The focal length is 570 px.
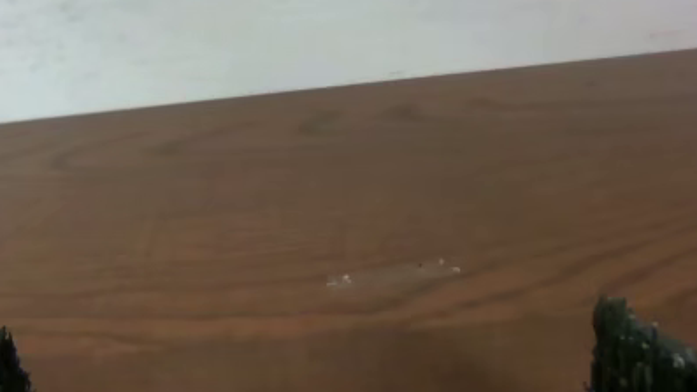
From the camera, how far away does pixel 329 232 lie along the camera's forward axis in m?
0.398

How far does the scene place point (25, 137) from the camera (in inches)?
22.02

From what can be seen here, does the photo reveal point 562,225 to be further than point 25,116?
No

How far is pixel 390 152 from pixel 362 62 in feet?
0.503

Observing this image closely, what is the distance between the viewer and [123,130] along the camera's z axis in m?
0.556

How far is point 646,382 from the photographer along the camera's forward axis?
8.2 cm

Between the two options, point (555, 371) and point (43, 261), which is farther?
point (43, 261)

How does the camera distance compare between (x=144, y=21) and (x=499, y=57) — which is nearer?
(x=144, y=21)

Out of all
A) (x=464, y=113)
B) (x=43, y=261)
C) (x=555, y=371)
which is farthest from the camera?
(x=464, y=113)

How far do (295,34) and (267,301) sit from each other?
32.4cm

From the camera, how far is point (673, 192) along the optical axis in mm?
415

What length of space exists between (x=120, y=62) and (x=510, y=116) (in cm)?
39.1

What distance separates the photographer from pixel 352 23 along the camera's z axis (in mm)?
575

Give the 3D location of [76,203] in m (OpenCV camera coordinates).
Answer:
(-0.225, 0.006, 0.451)

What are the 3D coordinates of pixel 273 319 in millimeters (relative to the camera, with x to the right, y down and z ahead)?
(-45, 72, 334)

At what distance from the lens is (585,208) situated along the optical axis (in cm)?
40.5

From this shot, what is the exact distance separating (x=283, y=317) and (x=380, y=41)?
13.79 inches

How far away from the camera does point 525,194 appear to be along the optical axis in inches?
16.65

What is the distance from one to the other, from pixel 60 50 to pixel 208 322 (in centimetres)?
38.3

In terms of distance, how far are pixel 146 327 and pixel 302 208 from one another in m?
0.144

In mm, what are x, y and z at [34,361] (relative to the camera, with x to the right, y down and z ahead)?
(-181, 95, 314)

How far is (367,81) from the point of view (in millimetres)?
612

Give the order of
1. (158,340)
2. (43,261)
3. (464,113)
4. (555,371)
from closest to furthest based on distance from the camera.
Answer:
(555,371), (158,340), (43,261), (464,113)
